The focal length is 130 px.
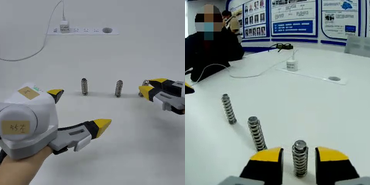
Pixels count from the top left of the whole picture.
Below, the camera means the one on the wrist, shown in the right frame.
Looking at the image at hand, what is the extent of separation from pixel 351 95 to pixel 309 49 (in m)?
0.753

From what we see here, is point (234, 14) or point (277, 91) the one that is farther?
point (234, 14)

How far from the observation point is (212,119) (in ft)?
0.827

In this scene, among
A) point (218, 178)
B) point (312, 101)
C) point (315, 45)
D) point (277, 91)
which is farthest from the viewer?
point (315, 45)

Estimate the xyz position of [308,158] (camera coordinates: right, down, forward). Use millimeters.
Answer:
(39, 90, 156)

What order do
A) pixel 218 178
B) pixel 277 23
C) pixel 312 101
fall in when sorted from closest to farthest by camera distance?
1. pixel 218 178
2. pixel 312 101
3. pixel 277 23

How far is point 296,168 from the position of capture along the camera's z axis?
0.409ft

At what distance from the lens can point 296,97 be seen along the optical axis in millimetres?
310

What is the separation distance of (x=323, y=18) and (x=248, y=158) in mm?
2297

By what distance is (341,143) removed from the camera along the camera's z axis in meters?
0.169

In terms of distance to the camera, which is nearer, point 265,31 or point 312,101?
point 312,101

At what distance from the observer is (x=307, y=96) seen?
307 millimetres

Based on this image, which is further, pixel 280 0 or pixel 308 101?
pixel 280 0

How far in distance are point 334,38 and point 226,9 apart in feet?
13.495

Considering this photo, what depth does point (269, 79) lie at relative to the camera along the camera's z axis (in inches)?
17.04

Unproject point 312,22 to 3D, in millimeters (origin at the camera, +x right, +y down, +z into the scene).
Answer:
(590, -1252, 2020)

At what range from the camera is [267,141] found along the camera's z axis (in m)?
0.192

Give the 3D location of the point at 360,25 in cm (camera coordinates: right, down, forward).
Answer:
(122.0, -101.8, 147.0)

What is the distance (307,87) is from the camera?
13.98 inches

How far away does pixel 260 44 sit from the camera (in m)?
3.217

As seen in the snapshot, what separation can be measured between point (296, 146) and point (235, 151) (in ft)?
0.366

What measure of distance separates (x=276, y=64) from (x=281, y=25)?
2.285 metres

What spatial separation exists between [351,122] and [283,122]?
12.7 centimetres
